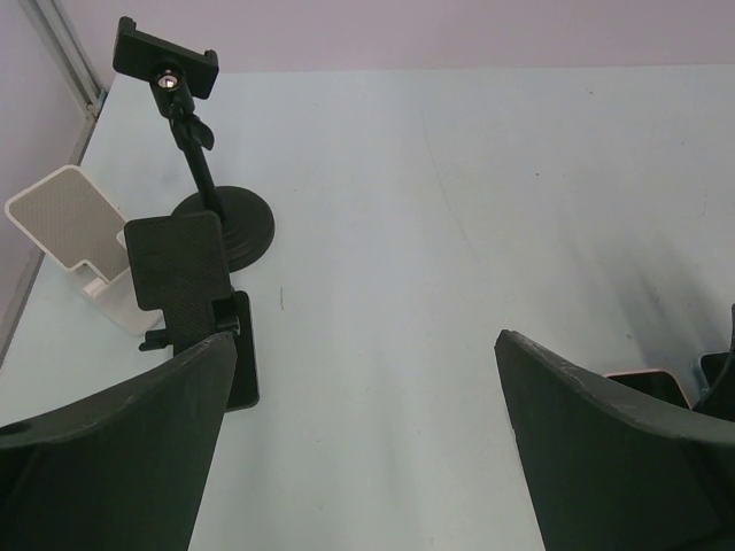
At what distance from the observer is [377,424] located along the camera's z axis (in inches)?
14.82

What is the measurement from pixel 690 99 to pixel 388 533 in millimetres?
708

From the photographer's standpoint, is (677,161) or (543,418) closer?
(543,418)

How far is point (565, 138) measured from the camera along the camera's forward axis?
0.586m

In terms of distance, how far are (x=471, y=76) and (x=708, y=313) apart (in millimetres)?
441

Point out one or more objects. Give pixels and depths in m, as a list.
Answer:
- white phone stand (72,231): 0.368 m
- small black plate stand (173,274): 0.332 m

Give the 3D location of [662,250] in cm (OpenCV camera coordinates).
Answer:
(31.8, -3.1, 48.6)

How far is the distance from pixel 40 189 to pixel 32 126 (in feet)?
0.840

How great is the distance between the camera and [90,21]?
0.573 metres

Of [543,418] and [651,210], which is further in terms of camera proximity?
[651,210]

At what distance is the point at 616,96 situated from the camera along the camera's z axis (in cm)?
64.2

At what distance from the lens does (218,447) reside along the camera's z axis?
0.363 metres

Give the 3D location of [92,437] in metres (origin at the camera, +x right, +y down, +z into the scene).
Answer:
(-0.046, 0.026, 0.074)

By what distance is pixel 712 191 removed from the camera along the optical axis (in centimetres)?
54.0

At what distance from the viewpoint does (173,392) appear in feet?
0.339

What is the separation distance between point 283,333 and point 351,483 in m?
0.146

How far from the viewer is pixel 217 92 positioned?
24.43 inches

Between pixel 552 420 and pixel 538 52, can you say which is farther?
pixel 538 52
